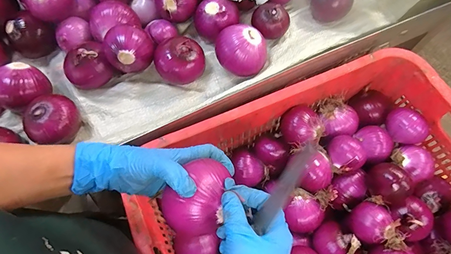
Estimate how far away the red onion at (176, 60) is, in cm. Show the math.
Edges: (153, 60), (205, 60)
Physical size ≈ 9.5 cm
Size in the image = 205 − 153 = 52 px
Focal length ≈ 290 px
Distance = focal length × physical size / size in the image = 290 × 9.5 / 52 = 53.0 cm
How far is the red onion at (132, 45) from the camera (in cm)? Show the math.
Edges: (103, 48), (154, 48)
Physical size ≈ 9.0 cm
Size in the image = 154 − 103 = 51 px
Distance = focal length × physical size / size in the image = 290 × 9.0 / 51 = 51.2 cm
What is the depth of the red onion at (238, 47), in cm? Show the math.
Edges: (242, 23), (242, 77)
Physical size ≈ 9.5 cm
Size in the image = 77 − 23 = 54 px
Distance = focal length × physical size / size in the image = 290 × 9.5 / 54 = 51.0 cm
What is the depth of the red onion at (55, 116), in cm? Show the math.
Edges: (22, 119), (81, 120)
Physical size ≈ 10.0 cm
Size in the image = √((81 − 22)² + (120 − 119)²) = 59 px
Distance = focal length × physical size / size in the image = 290 × 10.0 / 59 = 49.2 cm
